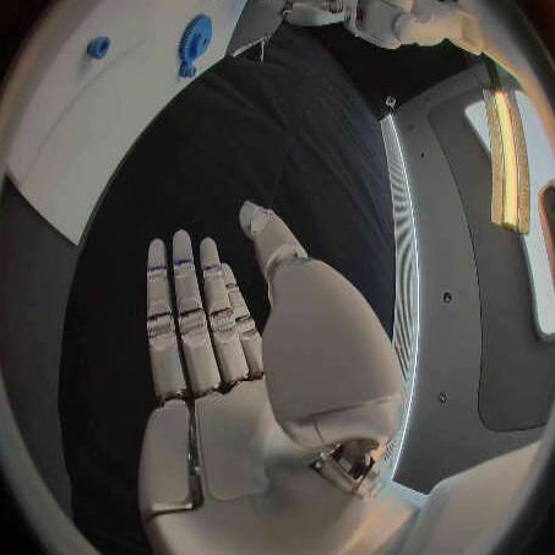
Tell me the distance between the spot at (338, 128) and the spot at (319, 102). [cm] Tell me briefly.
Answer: The distance of the spot at (338, 128) from the spot at (319, 102) is about 23.2 cm.
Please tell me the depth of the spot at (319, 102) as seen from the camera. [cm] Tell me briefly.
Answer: The spot at (319, 102) has a depth from the camera of 96.6 cm.
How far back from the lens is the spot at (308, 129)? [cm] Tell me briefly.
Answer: The spot at (308, 129) sits 85.4 cm from the camera.
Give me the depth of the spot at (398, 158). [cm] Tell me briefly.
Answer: The spot at (398, 158) is at a depth of 160.3 cm.
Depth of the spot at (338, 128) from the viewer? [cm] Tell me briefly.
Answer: Seen from the camera, the spot at (338, 128) lies at a depth of 107.5 cm.
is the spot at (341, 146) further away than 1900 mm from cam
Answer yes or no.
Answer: No.
